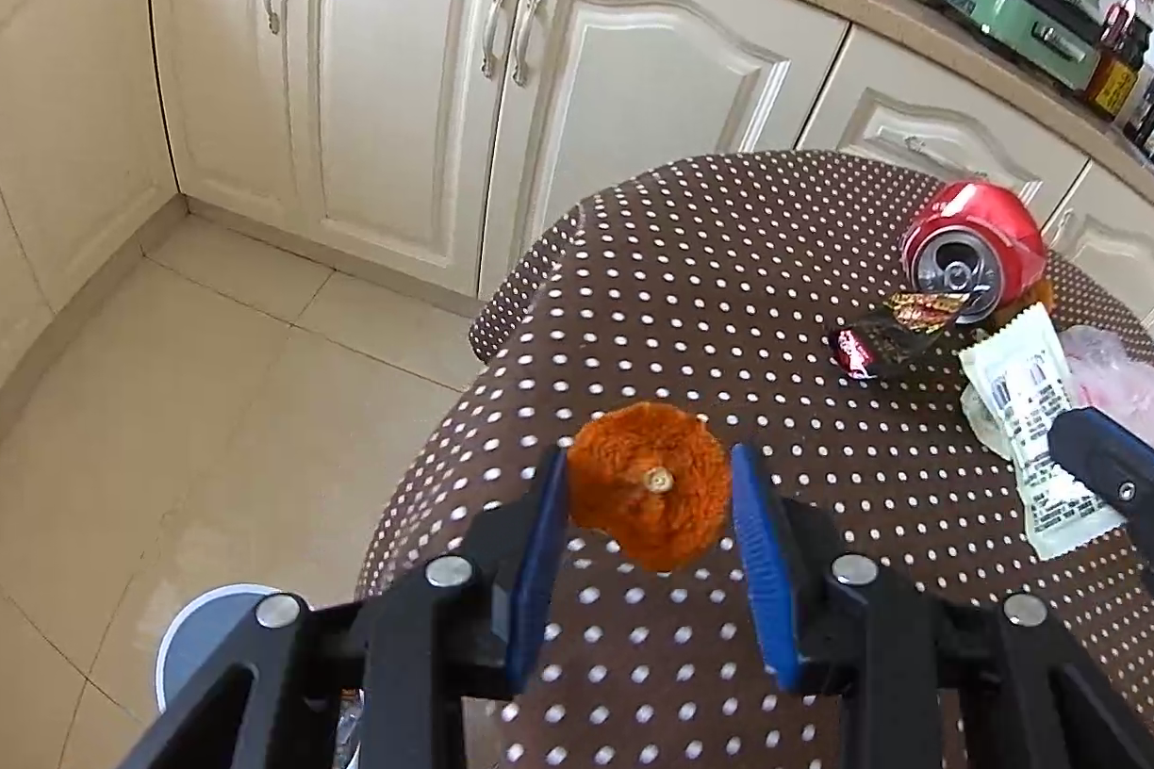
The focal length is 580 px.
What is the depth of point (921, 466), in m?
0.21
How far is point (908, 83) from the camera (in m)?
0.62
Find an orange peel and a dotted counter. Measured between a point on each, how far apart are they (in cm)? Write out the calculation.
Orange peel: at (650, 497), depth: about 11.6 cm
Dotted counter: at (736, 287), depth: about 25.9 cm
Offset across the image: about 6.3 cm
Depth offset = 25.9 - 11.6 = 14.3 cm
Straight-line distance = sqrt(offset across the image^2 + depth offset^2) = sqrt(6.3^2 + 14.3^2) = 15.6 cm
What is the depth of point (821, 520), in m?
0.09
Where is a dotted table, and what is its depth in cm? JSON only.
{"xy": [736, 721], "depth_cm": 13.1}
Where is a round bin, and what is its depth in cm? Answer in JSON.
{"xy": [200, 637], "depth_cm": 39.4}
